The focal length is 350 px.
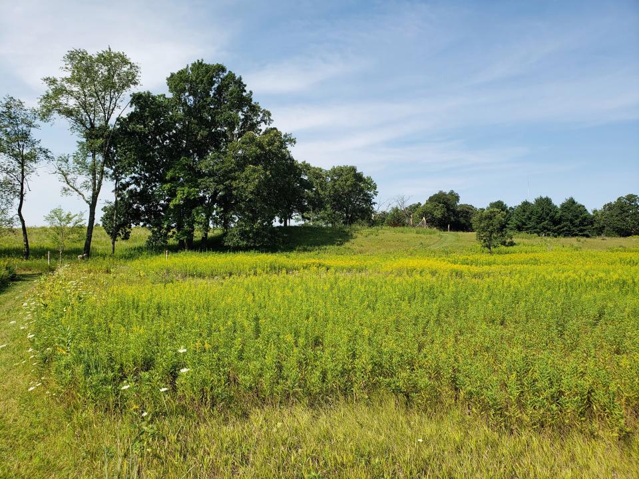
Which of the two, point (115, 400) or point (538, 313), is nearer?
point (115, 400)

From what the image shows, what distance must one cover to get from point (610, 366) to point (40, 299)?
1343cm

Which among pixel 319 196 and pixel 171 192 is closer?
pixel 171 192

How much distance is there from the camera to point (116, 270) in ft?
59.3

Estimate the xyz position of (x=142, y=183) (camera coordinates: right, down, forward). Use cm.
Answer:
(-1501, -470, 2969)

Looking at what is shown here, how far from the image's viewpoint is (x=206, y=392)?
505 centimetres

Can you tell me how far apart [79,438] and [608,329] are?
30.8ft

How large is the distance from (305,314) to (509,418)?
447 centimetres

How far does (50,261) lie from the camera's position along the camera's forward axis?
22.7m

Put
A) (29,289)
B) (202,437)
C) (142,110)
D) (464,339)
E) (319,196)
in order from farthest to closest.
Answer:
(319,196)
(142,110)
(29,289)
(464,339)
(202,437)

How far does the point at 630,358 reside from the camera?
18.9 ft

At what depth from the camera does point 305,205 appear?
53719mm

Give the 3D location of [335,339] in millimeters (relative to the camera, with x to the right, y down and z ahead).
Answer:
(290, 1783, 6242)

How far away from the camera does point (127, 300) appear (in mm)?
9484

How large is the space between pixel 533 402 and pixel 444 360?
122 cm

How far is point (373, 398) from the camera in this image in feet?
16.7

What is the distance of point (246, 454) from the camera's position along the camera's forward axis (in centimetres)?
404

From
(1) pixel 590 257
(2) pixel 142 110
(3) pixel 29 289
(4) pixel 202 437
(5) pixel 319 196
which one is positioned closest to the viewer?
(4) pixel 202 437

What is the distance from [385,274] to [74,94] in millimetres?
25539

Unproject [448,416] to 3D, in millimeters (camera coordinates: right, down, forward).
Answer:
(1714, 2340, 4645)

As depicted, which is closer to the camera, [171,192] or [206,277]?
[206,277]

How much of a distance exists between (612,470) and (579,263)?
1969cm

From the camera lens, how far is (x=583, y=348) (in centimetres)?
649
